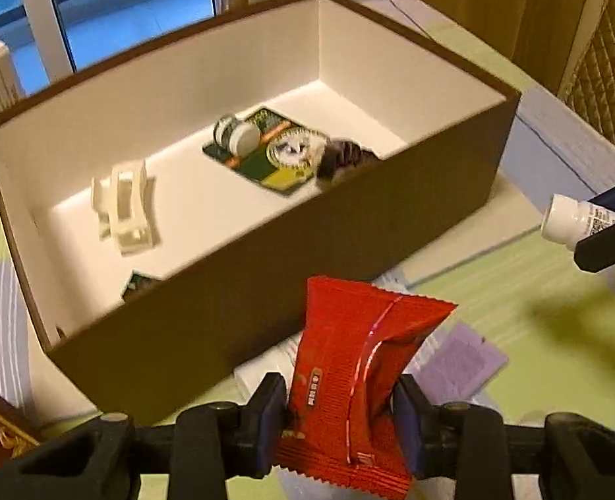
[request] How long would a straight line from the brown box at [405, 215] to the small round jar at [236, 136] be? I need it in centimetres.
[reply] Estimated: 19.0 cm.
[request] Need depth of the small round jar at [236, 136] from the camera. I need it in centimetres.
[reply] Roughly 44.8 cm.
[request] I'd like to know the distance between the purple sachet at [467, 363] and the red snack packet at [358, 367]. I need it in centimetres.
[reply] I get 21.4 cm.
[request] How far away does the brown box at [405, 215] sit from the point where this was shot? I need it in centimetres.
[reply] The depth is 34.0 cm.
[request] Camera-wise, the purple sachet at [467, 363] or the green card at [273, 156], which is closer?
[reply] The purple sachet, by the look of it.
